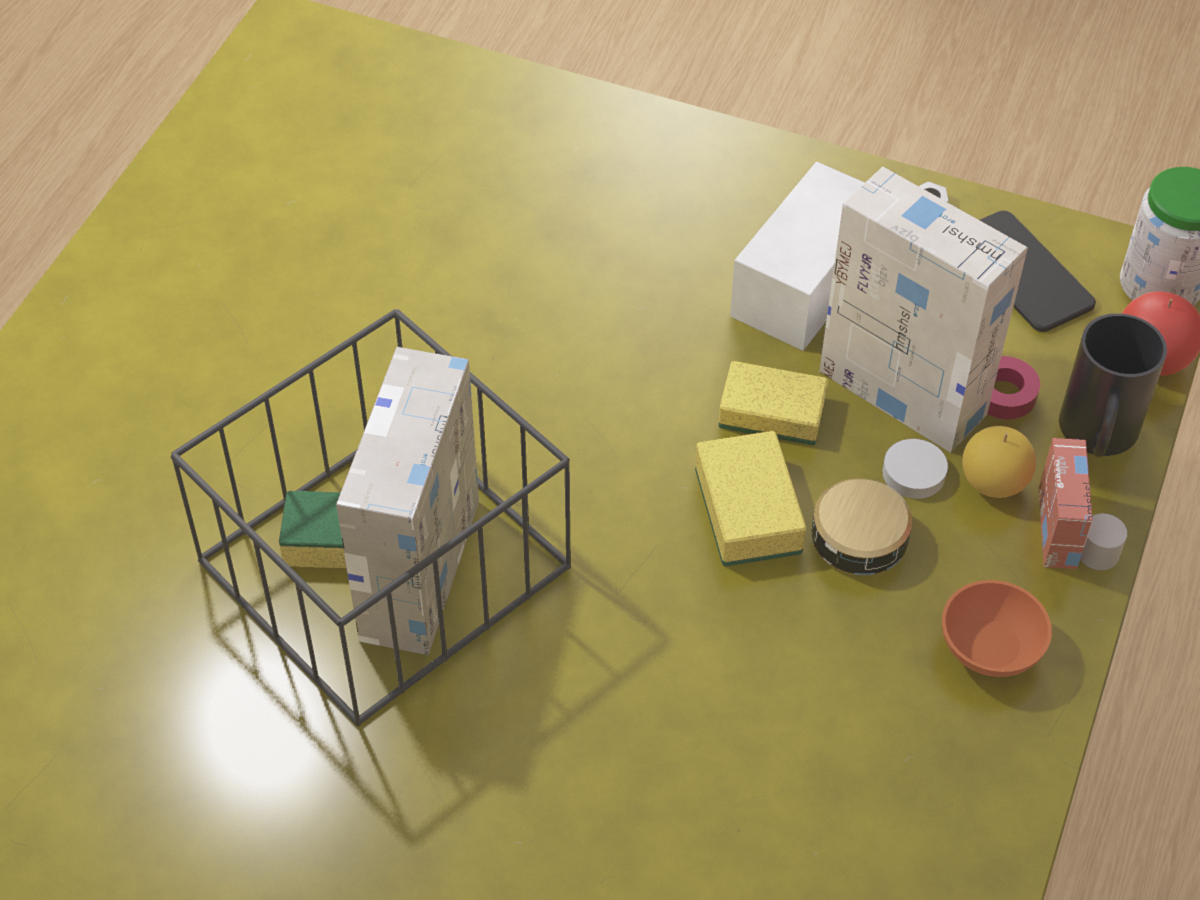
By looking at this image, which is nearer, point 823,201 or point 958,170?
point 823,201

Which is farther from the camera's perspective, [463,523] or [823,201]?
[823,201]

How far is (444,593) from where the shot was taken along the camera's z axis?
1734 mm

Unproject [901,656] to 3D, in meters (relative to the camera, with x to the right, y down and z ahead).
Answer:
(0.254, 0.174, 1.716)

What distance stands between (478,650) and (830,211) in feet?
1.809

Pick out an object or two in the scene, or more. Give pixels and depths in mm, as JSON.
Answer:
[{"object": "cylinder", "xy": [1104, 542], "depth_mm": 1748}]

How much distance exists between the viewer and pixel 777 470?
1.789 m

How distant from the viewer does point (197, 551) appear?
1757 mm

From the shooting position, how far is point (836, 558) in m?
1.755

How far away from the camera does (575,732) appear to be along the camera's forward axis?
167.0cm

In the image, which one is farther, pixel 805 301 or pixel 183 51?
pixel 183 51

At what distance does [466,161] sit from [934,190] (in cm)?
47.5

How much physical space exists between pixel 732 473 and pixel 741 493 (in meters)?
0.023

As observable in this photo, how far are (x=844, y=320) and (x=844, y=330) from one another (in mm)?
13

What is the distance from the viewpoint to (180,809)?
5.330 feet

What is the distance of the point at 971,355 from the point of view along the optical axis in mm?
1744

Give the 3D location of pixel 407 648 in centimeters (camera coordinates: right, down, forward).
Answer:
(-16.2, 16.7, 171.3)

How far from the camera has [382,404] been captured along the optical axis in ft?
5.349
